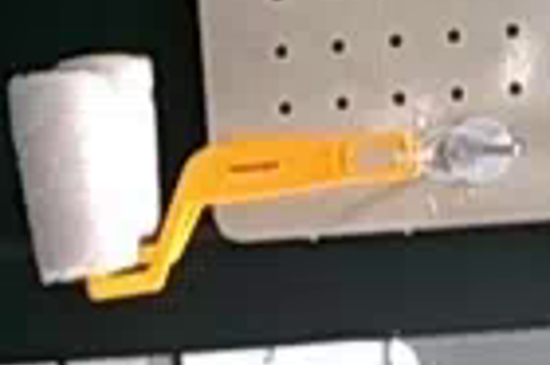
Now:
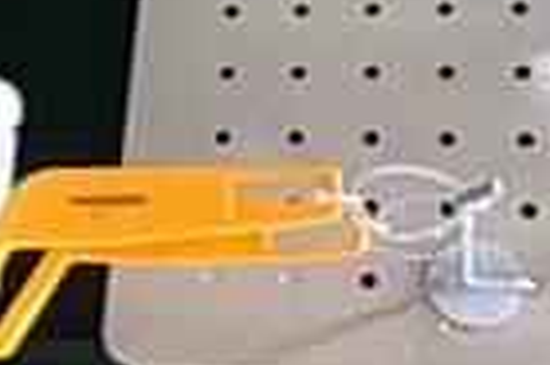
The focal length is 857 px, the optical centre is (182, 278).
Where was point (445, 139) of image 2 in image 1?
[452, 36]
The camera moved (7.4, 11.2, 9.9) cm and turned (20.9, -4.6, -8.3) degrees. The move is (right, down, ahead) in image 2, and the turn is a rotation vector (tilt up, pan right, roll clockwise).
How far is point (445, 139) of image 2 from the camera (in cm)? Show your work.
Match in image 1: (452, 36)
Lens distortion: small
Corrected for the turn = (452, 36) rotated by (-20.9, 4.6, 8.3) degrees = (532, 398)
Parallax in y = 398 - 139 = 259 px
Pixels from centre = 398 - 278 = 120 px
Depth = (focal length * move down - pixels from centre * move ahead) / parallax = (857 * 11.2 - 120 * 9.9) / 259 = (9598.4 - 1188) / 259 = 8410.4 / 259 = 32.5 cm
